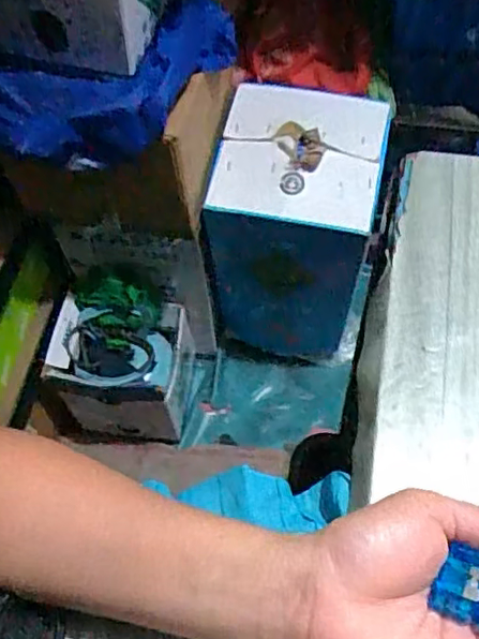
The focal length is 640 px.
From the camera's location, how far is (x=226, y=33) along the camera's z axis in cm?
85.9

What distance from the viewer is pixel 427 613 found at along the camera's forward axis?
27.2cm

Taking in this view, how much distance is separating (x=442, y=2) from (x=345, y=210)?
1.094ft

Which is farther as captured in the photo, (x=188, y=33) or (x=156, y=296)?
(x=156, y=296)

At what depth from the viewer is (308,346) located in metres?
1.26

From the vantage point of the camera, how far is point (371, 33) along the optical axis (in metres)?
1.02

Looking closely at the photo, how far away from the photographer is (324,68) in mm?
1060

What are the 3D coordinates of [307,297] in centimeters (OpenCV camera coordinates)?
(12.1, -3.7, 115.4)

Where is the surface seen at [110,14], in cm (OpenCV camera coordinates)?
(-13.9, -32.7, 72.3)

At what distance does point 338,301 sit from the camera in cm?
116.2

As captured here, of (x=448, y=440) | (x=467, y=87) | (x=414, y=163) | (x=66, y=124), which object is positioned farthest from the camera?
(x=467, y=87)

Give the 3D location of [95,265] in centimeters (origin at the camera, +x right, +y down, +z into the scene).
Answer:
(-24.1, -8.8, 108.3)

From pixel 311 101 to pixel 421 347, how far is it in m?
0.68

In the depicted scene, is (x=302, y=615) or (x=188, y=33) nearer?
(x=302, y=615)

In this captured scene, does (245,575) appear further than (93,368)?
No

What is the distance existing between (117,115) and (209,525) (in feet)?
2.01

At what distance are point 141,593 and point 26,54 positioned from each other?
70.3cm

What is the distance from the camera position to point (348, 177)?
95.1 cm

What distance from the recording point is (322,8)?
0.98 metres

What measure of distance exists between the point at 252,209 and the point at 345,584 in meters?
0.75

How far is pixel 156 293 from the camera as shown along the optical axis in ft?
3.71

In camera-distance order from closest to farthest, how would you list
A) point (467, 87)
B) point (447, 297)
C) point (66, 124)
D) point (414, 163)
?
point (447, 297)
point (414, 163)
point (66, 124)
point (467, 87)

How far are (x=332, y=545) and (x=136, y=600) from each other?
98mm
